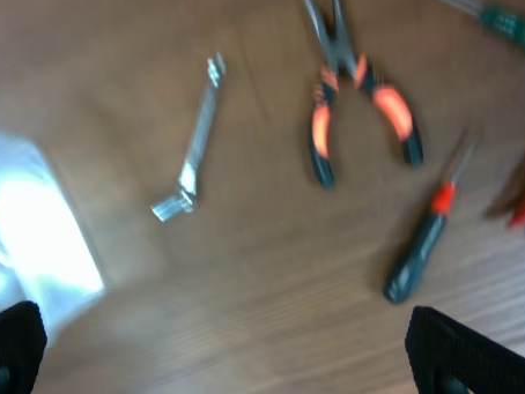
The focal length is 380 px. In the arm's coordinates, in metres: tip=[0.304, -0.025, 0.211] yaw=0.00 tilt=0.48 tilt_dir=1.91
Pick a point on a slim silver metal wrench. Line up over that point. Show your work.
Slim silver metal wrench: at (179, 202)
Going straight down, the gripper lands at: (270, 233)
Offset right in the picture ≈ -0.078 m
Offset up in the picture ≈ 0.025 m
Picture right, in the arm's axes = (cos(yaw), sin(yaw)) = (cos(0.00), sin(0.00)) = (1.000, 0.000)
Picture up, in the arm's axes = (-sin(yaw), cos(yaw)) = (0.000, 1.000)
Move = offset right * picture right + offset up * picture up = -0.078 * (1.000, 0.000) + 0.025 * (0.000, 1.000) = (-0.078, 0.025) m
New position = tip + move = (0.304, -0.025) + (-0.078, 0.025) = (0.226, 0.000) m
Length of the move = sqrt((-0.078)^2 + 0.025^2) = 0.082 m
Already lined up (within 0.02 m)? 0.082 >= 0.02, so no
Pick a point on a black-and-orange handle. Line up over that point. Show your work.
Black-and-orange handle: at (370, 82)
Going straight down, the gripper lands at: (270, 233)
Offset right in the picture ≈ 0.078 m
Offset up in the picture ≈ 0.122 m
Picture right, in the arm's axes = (cos(yaw), sin(yaw)) = (cos(0.00), sin(0.00)) = (1.000, 0.000)
Picture up, in the arm's axes = (-sin(yaw), cos(yaw)) = (0.000, 1.000)
Move = offset right * picture right + offset up * picture up = 0.078 * (1.000, 0.000) + 0.122 * (0.000, 1.000) = (0.078, 0.122) m
New position = tip + move = (0.304, -0.025) + (0.078, 0.122) = (0.382, 0.097) m
Length of the move = sqrt(0.078^2 + 0.122^2) = 0.145 m
Already lined up (within 0.02 m)? 0.145 >= 0.02, so no
